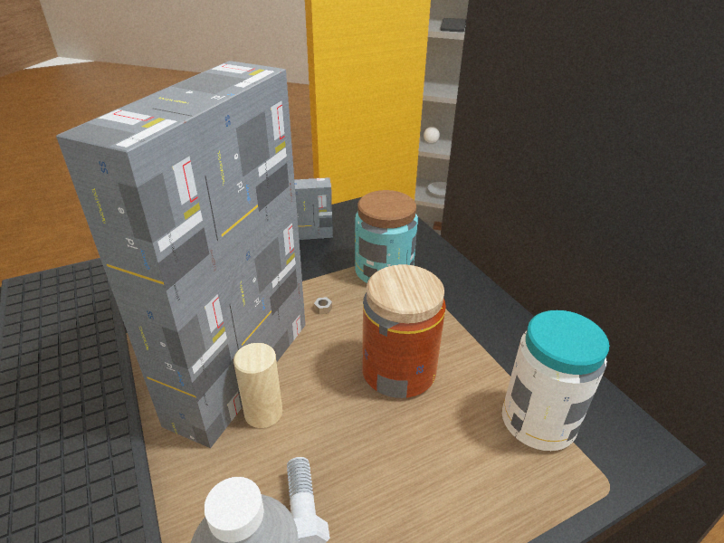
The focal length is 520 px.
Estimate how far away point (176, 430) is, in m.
0.489
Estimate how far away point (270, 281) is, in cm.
50.6
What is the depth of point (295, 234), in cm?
53.1
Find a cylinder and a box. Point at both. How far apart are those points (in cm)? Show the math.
Cylinder: pixel (259, 385), depth ≈ 46.2 cm
Box: pixel (314, 208), depth ≈ 73.1 cm
Difference across the image ≈ 19.1 cm
Depth difference = 73.1 - 46.2 = 26.9 cm
Total distance = sqrt(difference across the image^2 + depth difference^2) = sqrt(19.1^2 + 26.9^2) = 33.0 cm
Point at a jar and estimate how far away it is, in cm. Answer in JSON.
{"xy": [554, 379], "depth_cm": 42.3}
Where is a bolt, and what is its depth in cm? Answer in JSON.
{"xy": [304, 503], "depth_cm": 41.4}
